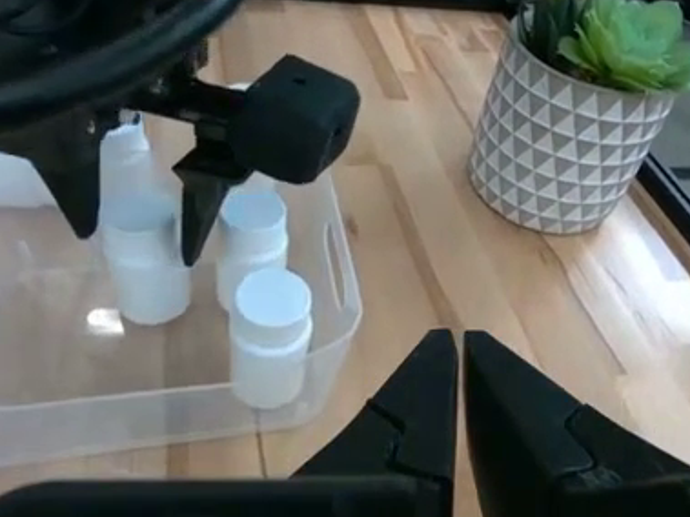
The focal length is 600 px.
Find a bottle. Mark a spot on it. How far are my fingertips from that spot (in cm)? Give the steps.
Where the fingertips would meet: at (473, 361), depth ≈ 10.9 cm
Bottle: at (270, 321), depth ≈ 26.8 cm
Forward = object depth − fingertip depth = 26.8 − 10.9 = 15.9 cm
Right of the fingertips ≈ -7.6 cm
Down from the fingertips ≈ 0.9 cm
Total distance = √(forward² + right² + down²) = √(15.9² + (-7.6)² + 0.9²) = 17.6 cm
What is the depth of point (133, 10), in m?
0.204
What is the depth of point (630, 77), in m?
0.378
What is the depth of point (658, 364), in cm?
39.7
